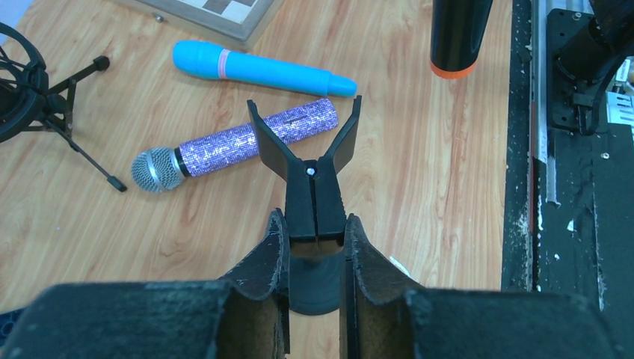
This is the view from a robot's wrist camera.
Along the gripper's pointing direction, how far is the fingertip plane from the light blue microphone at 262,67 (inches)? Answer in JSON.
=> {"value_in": 11.3}
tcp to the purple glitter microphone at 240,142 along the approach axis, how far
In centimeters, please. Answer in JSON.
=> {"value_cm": 18.5}
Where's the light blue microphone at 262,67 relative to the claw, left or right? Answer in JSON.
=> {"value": "left"}
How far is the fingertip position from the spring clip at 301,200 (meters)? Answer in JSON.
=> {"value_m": 0.022}
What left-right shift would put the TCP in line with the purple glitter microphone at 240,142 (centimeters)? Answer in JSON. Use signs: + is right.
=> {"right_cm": -9.3}
